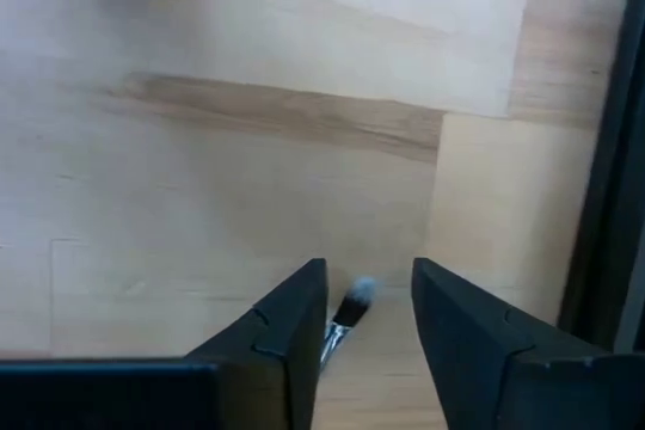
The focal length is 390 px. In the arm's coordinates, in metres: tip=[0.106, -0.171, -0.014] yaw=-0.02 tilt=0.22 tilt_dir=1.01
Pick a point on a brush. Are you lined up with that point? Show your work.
Brush: pixel (358, 298)
Spot straight below the gripper: (376, 278)
Error right in the picture ~ -0.006 m
Error up in the picture ~ -0.004 m
Picture right, in the arm's axes = (cos(yaw), sin(yaw)) = (cos(-0.02), sin(-0.02)) = (1.000, -0.020)
Picture up, in the arm's axes = (-sin(yaw), cos(yaw)) = (0.020, 1.000)
Move = error right * picture right + error up * picture up = -0.006 * (1.000, -0.020) + (-0.004) * (0.020, 1.000) = (-0.006, -0.004) m
Goal = tip + move = (0.106, -0.171) + (-0.006, -0.004) = (0.100, -0.175) m
Distance to move = sqrt((-0.006)**2 + (-0.004)**2) = 0.007 m
Lined up (within 0.02 m)? 0.007 < 0.02, so yes
